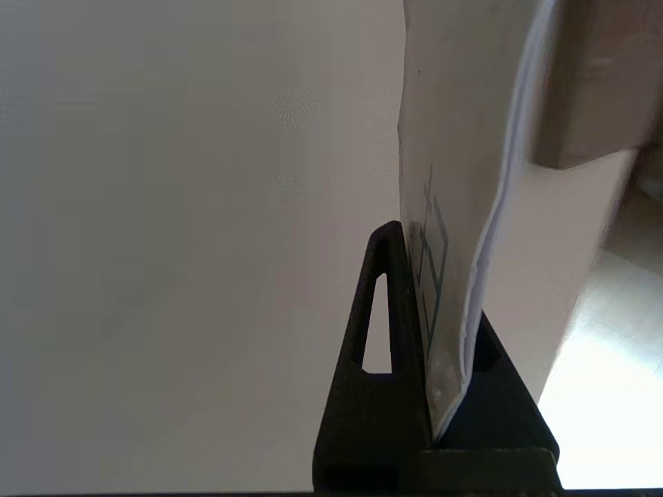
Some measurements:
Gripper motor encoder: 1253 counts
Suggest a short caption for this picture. Black gripper holding a thin pale sheet
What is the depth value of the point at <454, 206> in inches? 3.0
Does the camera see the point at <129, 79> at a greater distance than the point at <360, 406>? Yes
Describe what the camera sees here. A black gripper reaches up from the bottom of the view, with a thin, pale sheet standing on edge between its fingers. The sheet has some dark line markings on it, and a plain greyish surface fills the left side. On the right there is a blurred brownish object and a bright patch lower down.
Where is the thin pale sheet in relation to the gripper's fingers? The lower end of the sheet is between the two black fingers.
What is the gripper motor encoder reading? 1253 counts
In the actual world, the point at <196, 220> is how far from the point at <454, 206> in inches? 5.1
